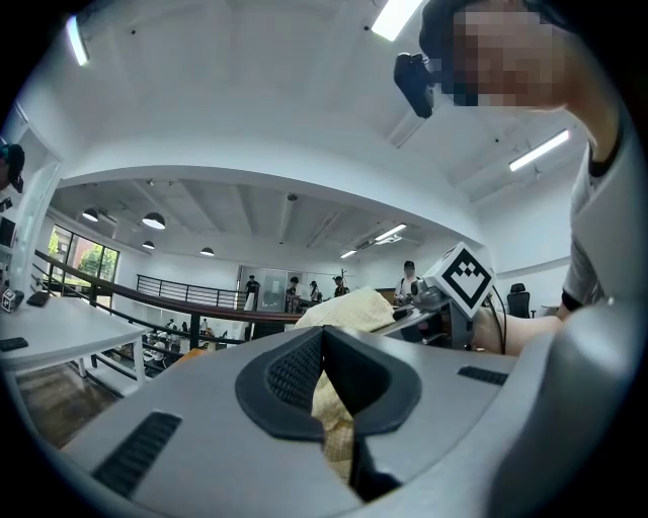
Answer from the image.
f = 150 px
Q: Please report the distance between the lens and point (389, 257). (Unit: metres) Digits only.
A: 4.90
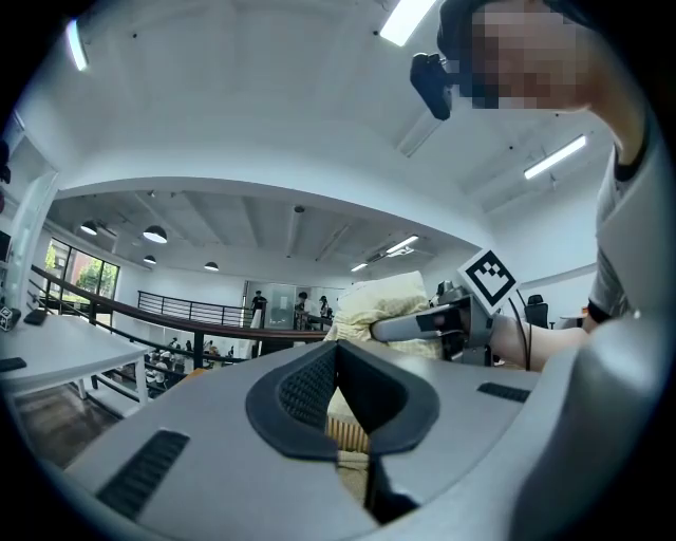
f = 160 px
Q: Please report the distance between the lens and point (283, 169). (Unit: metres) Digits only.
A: 1.32
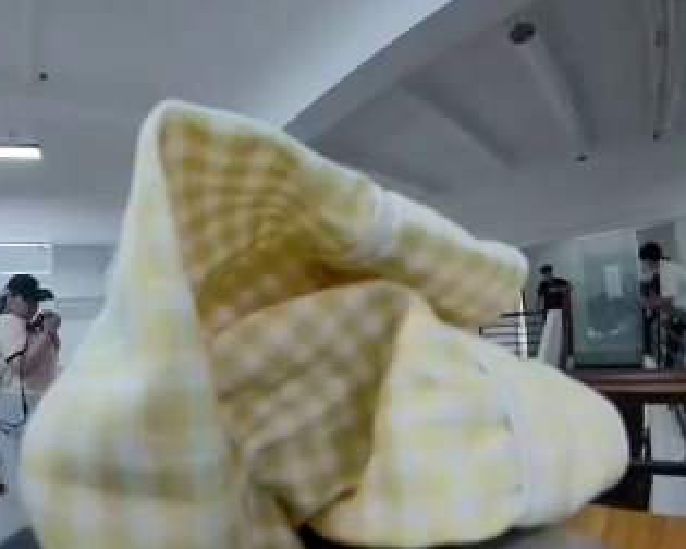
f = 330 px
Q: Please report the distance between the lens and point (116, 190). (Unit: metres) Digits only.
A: 3.40
